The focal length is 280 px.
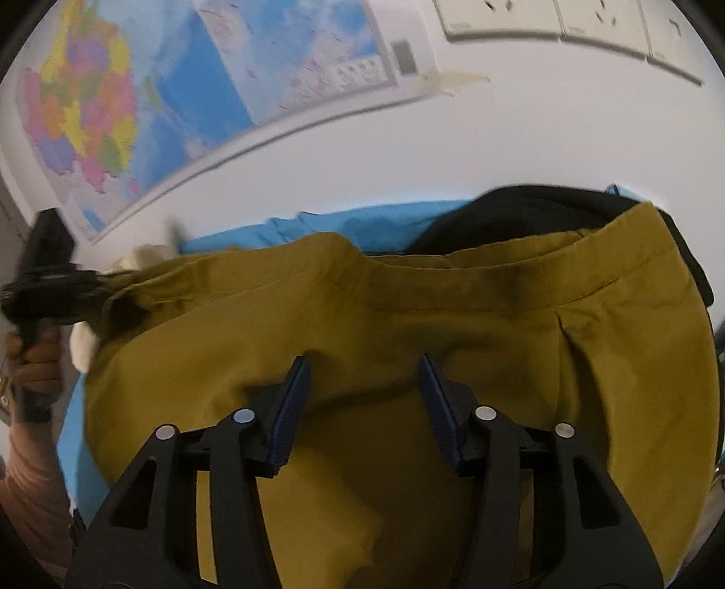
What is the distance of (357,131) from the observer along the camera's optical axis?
223 mm

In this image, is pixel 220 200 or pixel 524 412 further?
pixel 220 200

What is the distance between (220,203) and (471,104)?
319 mm

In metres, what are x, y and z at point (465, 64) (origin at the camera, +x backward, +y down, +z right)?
(-0.151, -0.174, 0.078)

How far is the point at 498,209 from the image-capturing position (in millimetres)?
181

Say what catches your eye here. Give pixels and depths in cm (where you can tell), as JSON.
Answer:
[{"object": "olive garment", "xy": [408, 326], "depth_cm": 14.6}, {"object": "black garment", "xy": [520, 212], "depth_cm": 17.1}, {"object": "blue sheet", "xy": [389, 226], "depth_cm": 27.5}, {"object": "map", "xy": [135, 104]}]

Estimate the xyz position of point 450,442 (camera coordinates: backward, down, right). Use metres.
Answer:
(-0.073, 0.045, 0.026)

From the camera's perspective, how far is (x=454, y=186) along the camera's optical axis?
24.2 centimetres

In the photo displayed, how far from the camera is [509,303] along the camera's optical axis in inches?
5.41

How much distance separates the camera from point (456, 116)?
190mm

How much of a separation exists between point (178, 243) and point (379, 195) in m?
0.374

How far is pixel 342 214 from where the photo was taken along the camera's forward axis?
286mm

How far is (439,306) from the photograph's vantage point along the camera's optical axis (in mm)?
148

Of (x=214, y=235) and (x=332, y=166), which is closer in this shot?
(x=332, y=166)

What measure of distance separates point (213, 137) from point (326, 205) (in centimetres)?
15.9

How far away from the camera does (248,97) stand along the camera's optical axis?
0.208m

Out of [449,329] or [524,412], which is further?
[449,329]

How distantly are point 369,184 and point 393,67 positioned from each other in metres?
0.121
